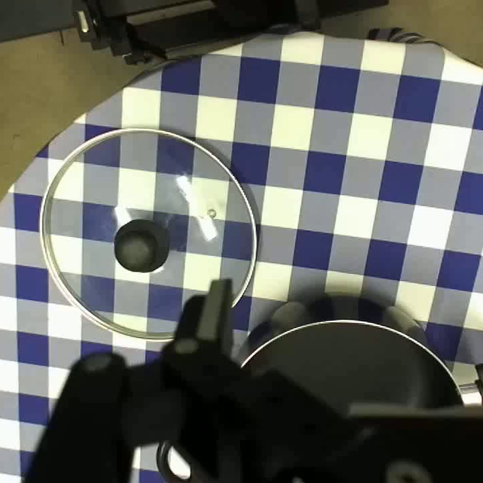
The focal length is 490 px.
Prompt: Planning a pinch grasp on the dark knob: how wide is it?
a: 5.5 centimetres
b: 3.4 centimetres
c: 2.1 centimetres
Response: a

